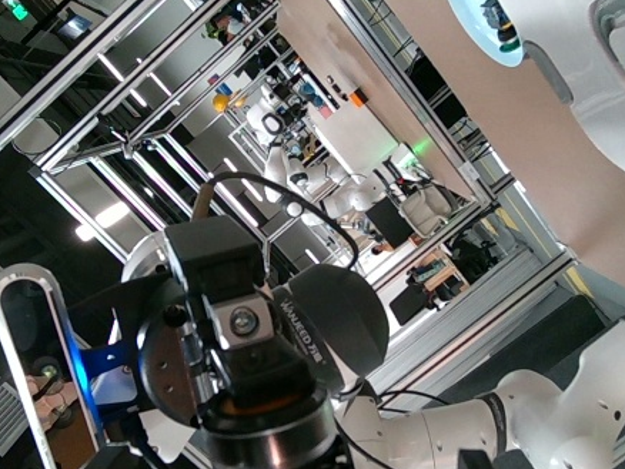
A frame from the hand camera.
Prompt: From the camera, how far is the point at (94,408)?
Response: 27 cm.

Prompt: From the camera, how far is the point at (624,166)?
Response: 45 cm.

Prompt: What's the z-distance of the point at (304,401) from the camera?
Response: 17 cm.

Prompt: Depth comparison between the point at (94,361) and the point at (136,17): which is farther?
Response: The point at (136,17).

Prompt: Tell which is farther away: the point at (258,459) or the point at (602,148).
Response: The point at (602,148).

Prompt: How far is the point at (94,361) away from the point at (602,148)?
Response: 42 cm.

